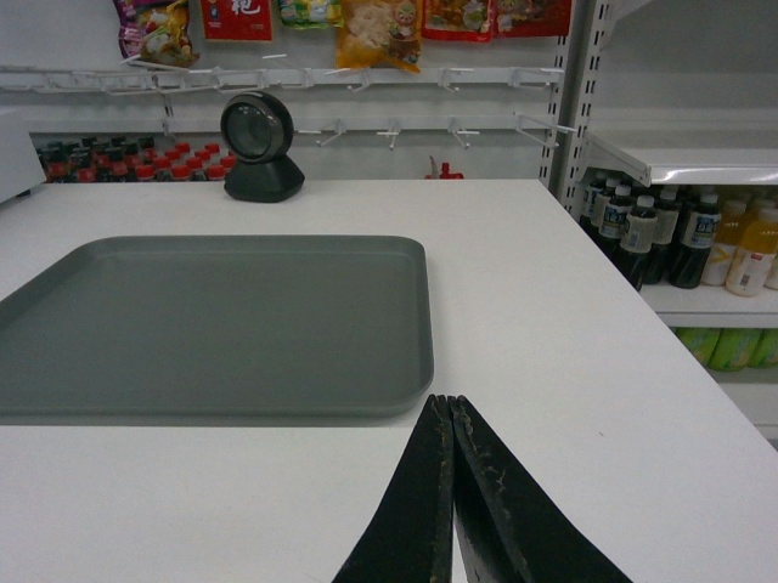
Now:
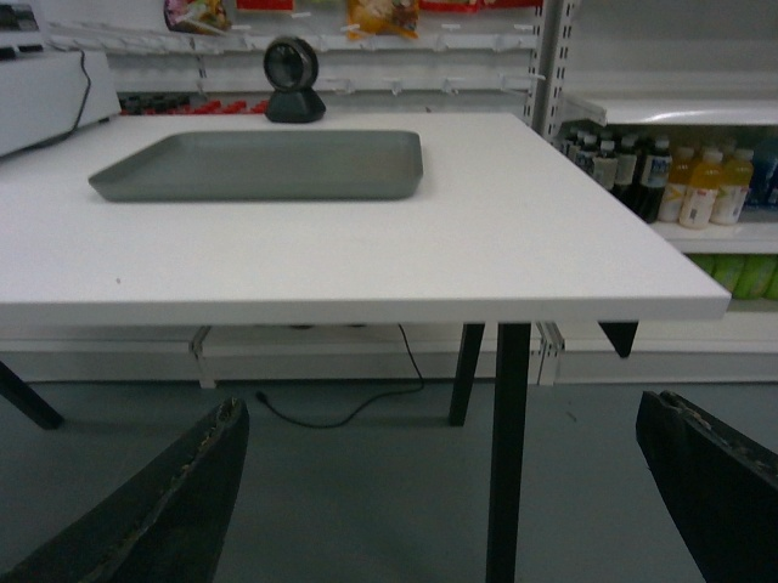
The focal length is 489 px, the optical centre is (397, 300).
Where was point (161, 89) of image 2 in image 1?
[120, 129]
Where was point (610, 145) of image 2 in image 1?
[649, 201]
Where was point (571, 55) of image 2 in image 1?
[599, 89]
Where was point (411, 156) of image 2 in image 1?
[414, 282]
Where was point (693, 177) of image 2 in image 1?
[745, 238]
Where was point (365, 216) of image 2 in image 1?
[339, 464]
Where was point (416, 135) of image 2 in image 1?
[419, 245]
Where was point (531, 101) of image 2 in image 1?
[551, 141]
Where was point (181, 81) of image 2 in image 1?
[144, 121]
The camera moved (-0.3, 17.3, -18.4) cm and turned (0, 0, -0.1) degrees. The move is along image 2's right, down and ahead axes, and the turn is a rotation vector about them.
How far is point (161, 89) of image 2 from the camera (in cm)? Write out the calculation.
In image 1: (120, 129)
Lens distortion: small
Corrected for the turn = (120, 129) rotated by (0, 0, 0.1) degrees = (120, 129)
Shift in x = 120 - 161 = -41 px
Pixels from centre = 120 - 397 = -277 px
Depth = (focal length * move right - pixels from centre * move ahead) / shift = (489 * (-0.3) - (-277) * (-18.4)) / (-41) = (-146.7 - 5096.8) / (-41) = -5243.5 / (-41) = 127.9 cm
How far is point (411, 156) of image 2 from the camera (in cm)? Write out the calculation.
In image 1: (414, 282)
Lens distortion: small
Corrected for the turn = (414, 282) rotated by (0, 0, 0.1) degrees = (414, 282)
Shift in y = 282 - 156 = 126 px
Pixels from centre = 282 - 300 = -18 px
Depth = (focal length * move down - pixels from centre * move ahead) / shift = (489 * 17.3 - (-18) * (-18.4)) / 126 = (8459.7 - 331.2) / 126 = 8128.5 / 126 = 64.5 cm
